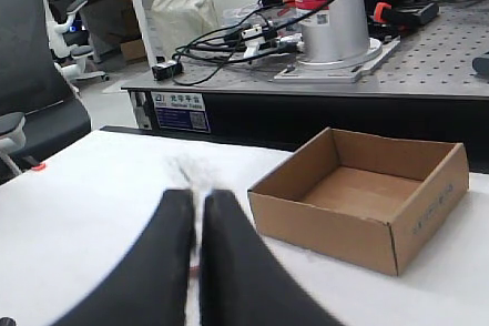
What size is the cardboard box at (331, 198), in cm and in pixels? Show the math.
Real size ≈ 18.4 cm
Endpoints: (252, 189), (449, 212)
Size in pixels = √((449 - 252)² + (212 - 189)²) = 198 px
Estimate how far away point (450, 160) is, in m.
0.512
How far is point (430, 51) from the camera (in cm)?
78.1
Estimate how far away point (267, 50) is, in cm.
89.2
